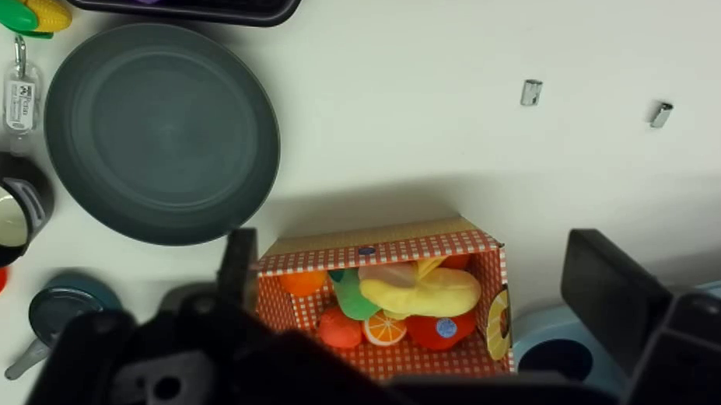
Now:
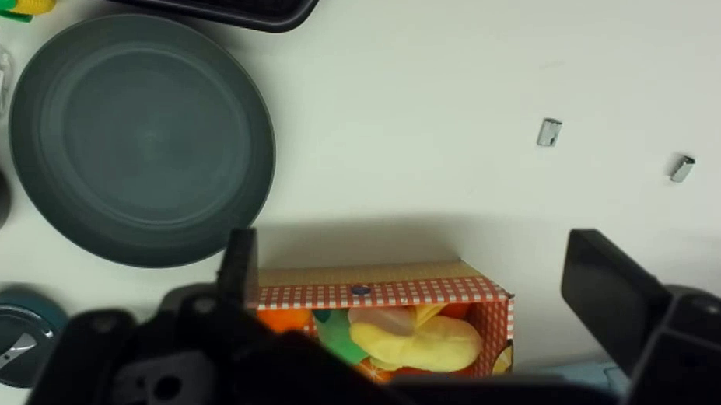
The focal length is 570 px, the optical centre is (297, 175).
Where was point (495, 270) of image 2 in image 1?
[489, 223]
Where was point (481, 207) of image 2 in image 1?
[474, 166]
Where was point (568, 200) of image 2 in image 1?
[555, 153]
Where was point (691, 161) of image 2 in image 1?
[669, 107]
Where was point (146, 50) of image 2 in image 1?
[155, 53]
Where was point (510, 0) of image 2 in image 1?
out of view
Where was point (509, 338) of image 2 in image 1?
[504, 283]
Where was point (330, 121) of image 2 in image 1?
[327, 101]
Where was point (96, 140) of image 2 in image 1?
[121, 136]
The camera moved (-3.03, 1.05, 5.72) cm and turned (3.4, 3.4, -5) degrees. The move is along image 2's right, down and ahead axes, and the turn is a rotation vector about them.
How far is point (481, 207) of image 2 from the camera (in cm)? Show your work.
Same point in image 1: (474, 166)
Lens distortion: small
Corrected for the turn = (474, 166) rotated by (-3.4, -3.4, 5) degrees = (436, 213)
Disparity in x = 436 - 481 = -45 px
Pixels from centre = 436 - 297 = 139 px
Depth = (focal length * move right - pixels from centre * move ahead) / disparity = (570 * (-3.03) - 139 * 5.72) / (-45) = (-1727.1 - 795.08) / (-45) = -2522.18 / (-45) = 56.0 cm
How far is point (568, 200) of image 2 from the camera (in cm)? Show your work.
Same point in image 1: (555, 153)
Lens distortion: small
Corrected for the turn = (555, 153) rotated by (-3.4, -3.4, 5) degrees = (515, 208)
Disparity in x = 515 - 568 = -53 px
Pixels from centre = 515 - 297 = 218 px
Depth = (focal length * move right - pixels from centre * move ahead) / disparity = (570 * (-3.03) - 218 * 5.72) / (-53) = (-1727.1 - 1246.96) / (-53) = -2974.06 / (-53) = 56.1 cm
